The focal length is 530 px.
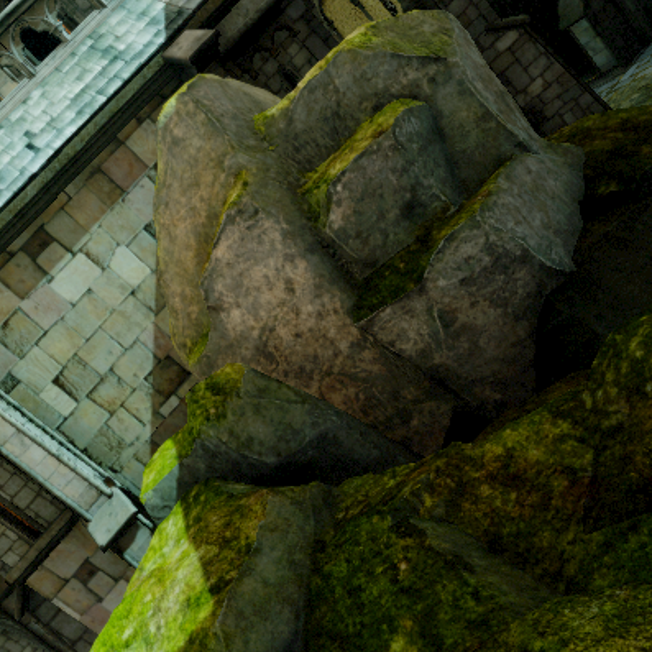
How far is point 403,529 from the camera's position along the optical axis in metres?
3.58

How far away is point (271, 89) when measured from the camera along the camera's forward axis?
1045cm

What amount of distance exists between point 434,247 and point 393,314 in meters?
0.89

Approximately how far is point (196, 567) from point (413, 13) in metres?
7.62

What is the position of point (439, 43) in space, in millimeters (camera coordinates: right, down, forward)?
(1427, -3710, 7577)

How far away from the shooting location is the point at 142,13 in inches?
385

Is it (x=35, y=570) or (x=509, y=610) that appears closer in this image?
(x=509, y=610)

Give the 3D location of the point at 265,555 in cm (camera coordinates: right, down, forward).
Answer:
(-49, 183, 401)

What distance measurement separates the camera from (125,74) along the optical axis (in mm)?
8987

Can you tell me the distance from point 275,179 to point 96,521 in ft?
20.2

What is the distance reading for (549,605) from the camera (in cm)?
239

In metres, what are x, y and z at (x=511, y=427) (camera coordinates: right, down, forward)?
(1.31, 0.75, 4.00)

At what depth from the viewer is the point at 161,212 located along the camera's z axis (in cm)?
769

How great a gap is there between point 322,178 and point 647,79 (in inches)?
632

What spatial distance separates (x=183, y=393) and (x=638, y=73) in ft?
60.8

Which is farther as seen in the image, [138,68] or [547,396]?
[138,68]

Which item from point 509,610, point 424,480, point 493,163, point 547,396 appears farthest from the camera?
point 493,163

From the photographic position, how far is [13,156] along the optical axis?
8663 mm

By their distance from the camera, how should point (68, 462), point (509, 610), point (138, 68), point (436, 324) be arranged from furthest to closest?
point (138, 68)
point (68, 462)
point (436, 324)
point (509, 610)

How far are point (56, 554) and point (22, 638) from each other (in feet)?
12.8

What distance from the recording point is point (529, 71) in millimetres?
14526

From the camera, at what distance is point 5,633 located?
33.8 feet

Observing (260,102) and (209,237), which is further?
(260,102)
